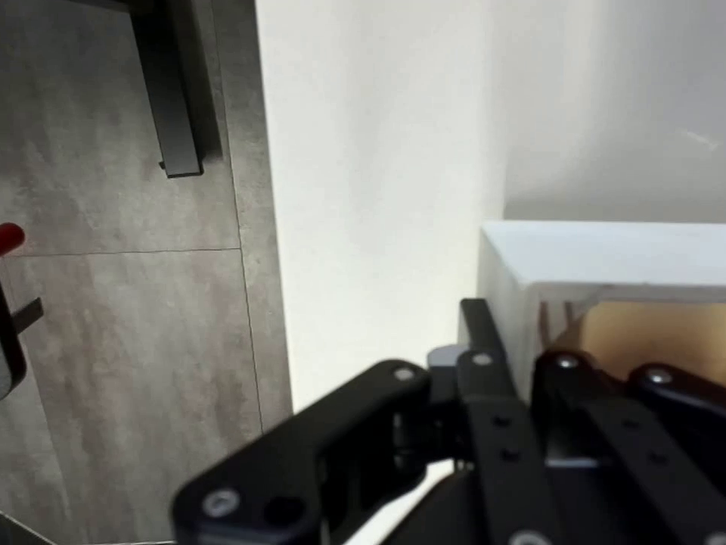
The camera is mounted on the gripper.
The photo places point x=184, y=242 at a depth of 1128 mm.
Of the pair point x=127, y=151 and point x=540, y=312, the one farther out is point x=127, y=151.
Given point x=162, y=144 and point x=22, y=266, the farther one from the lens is point x=22, y=266.
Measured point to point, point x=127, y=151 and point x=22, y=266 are 341 mm apart.
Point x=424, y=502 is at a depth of 88 mm.
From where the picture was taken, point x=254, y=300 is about 1174 mm away.
